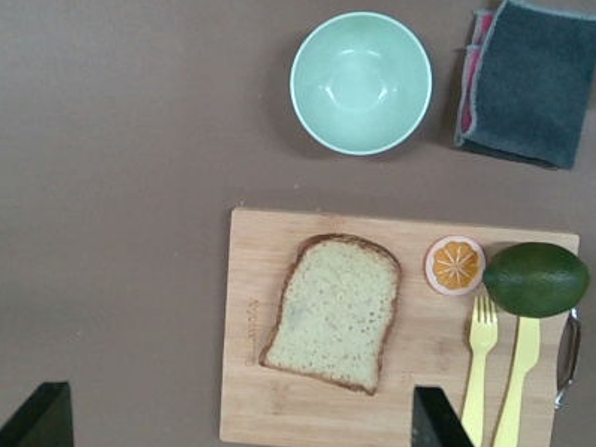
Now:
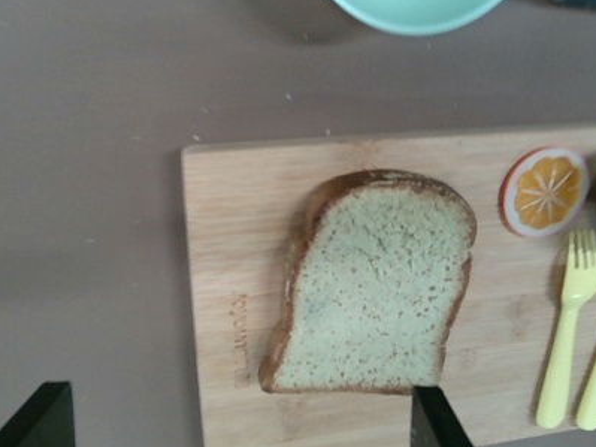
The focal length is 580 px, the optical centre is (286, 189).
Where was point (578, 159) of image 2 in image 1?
[476, 245]
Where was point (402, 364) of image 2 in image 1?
[351, 365]
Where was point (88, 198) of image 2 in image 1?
[179, 228]
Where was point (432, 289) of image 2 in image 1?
[372, 314]
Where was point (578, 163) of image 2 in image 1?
[477, 248]
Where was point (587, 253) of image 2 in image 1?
[487, 313]
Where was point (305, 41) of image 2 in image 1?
[307, 156]
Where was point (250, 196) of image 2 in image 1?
[266, 239]
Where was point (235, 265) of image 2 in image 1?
[253, 280]
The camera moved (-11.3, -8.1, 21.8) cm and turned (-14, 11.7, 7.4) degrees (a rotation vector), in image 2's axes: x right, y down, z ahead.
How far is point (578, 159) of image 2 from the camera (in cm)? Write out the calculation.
Same point in image 1: (476, 245)
Lens distortion: small
With the camera's turn undone = (476, 245) rotated by (14, -11.7, -7.4) degrees = (349, 86)
Shift in x = 349 - 578 = -229 px
Pixels from centre = 349 - 286 = 63 px
Depth = (focal length * move right - pixels from centre * move ahead) / shift = (580 * (-11.3) - 63 * 21.8) / (-229) = (-6554 - 1373.4) / (-229) = -7927.4 / (-229) = 34.6 cm
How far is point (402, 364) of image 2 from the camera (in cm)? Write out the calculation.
Same point in image 1: (351, 365)
Lens distortion: small
With the camera's turn undone = (351, 365) rotated by (14, -11.7, -7.4) degrees = (244, 216)
Shift in x = 244 - 402 = -158 px
Pixels from centre = 244 - 286 = -42 px
Depth = (focal length * move right - pixels from centre * move ahead) / shift = (580 * (-11.3) - (-42) * 21.8) / (-158) = (-6554 - (-915.6)) / (-158) = -5638.4 / (-158) = 35.7 cm
